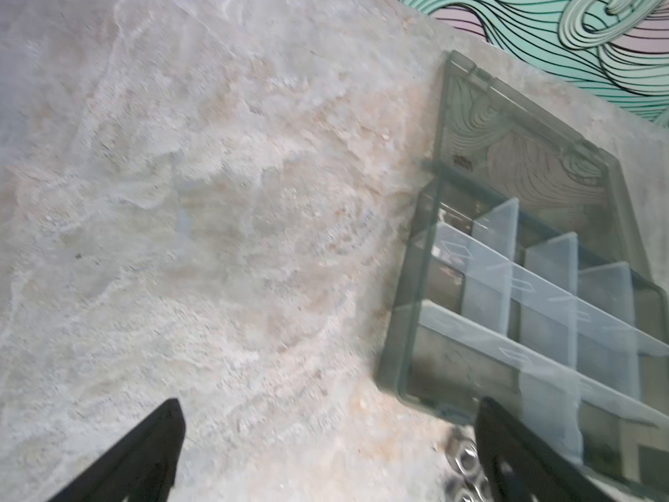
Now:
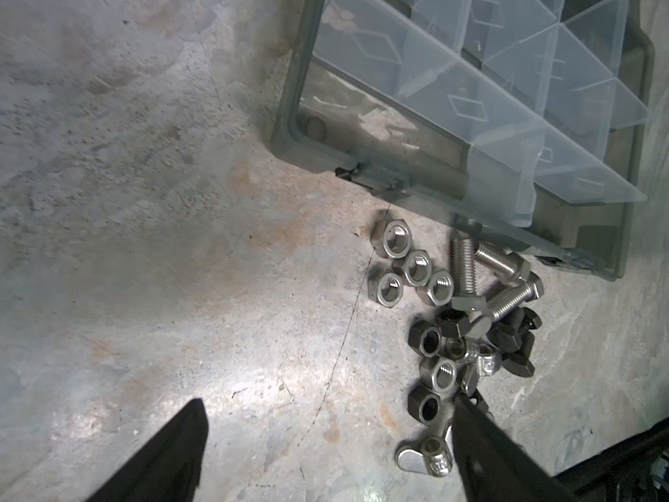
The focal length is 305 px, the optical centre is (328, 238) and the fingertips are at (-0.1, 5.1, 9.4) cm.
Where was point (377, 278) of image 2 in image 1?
[453, 492]
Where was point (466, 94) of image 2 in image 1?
[512, 349]
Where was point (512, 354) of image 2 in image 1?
out of view
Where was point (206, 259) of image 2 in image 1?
[329, 469]
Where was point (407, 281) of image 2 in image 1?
[478, 497]
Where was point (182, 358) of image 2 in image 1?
out of view
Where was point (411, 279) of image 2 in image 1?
[481, 495]
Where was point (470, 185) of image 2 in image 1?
[524, 404]
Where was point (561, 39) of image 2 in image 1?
[580, 304]
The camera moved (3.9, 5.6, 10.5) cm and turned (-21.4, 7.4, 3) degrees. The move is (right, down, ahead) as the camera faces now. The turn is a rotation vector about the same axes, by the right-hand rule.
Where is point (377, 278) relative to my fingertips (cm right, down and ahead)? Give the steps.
In image 1: (453, 492)
Lens distortion: small, but non-square pixels can throw off triangulation
Depth ≈ 20.1 cm
Right of the camera = (x − centre x) × depth ÷ focal length = (377 − 328) × 20.1 ÷ 305 = 3.2 cm
Down from the camera = (y − centre y) × depth ÷ focal length = (278 − 238) × 20.1 ÷ 305 = 2.6 cm
From the fingertips = (right, down, depth) − fingertips = (3.2, 2.6, 20.1) − (-0.1, 5.1, 9.4) = (3.3, -2.5, 10.7) cm
Between the fingers? no
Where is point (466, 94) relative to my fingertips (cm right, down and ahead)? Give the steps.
In image 1: (512, 349)
Lens distortion: small, but non-square pixels can throw off triangulation
Depth ≈ 17.7 cm
Right of the camera ≈ 8.0 cm
Down from the camera ≈ -7.8 cm
From the fingertips = (right, down, depth) − fingertips = (8.0, -7.8, 17.7) − (-0.1, 5.1, 9.4) = (8.1, -12.9, 8.3) cm
Between the fingers? no
